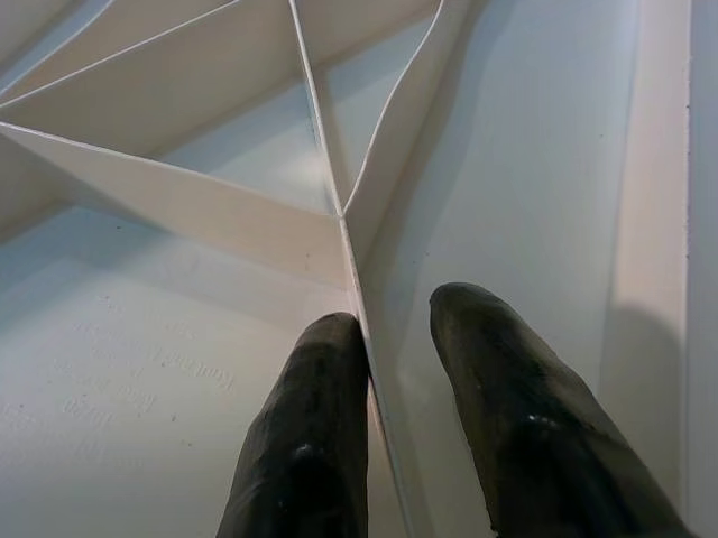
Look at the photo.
what depth is the spot at pixel (489, 229) at
1) 0.139 metres
2) 0.072 metres
1)
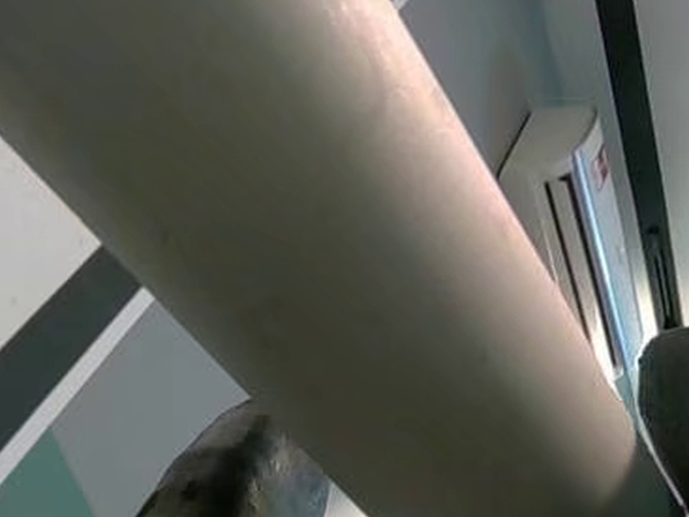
what depth is the top tube at (280, 235) at
1) 0.059 metres
2) 0.024 metres
3) 0.094 metres
4) 0.037 metres
1)
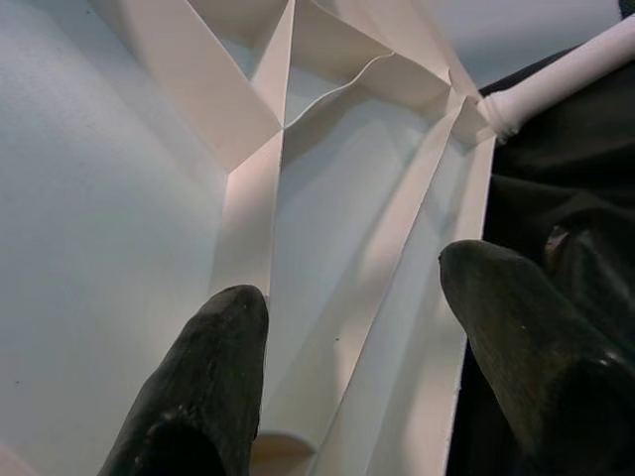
what depth is the spot at pixel (513, 278) at
1) 0.187 metres
2) 0.074 metres
3) 0.118 metres
2)
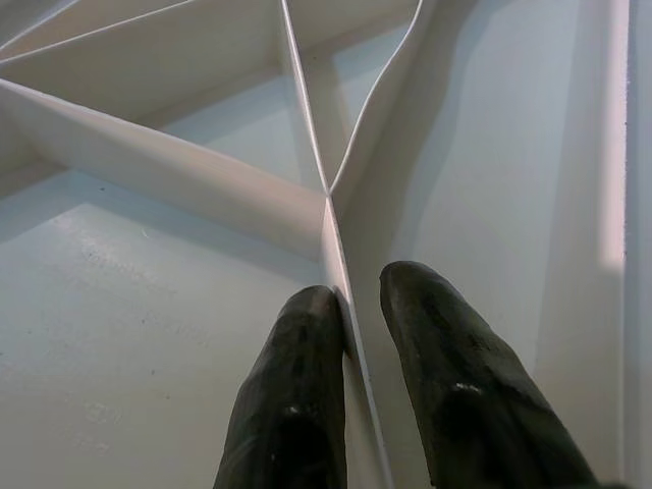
what depth is the spot at pixel (157, 329) at
1) 0.052 metres
2) 0.112 metres
3) 0.024 metres
2)
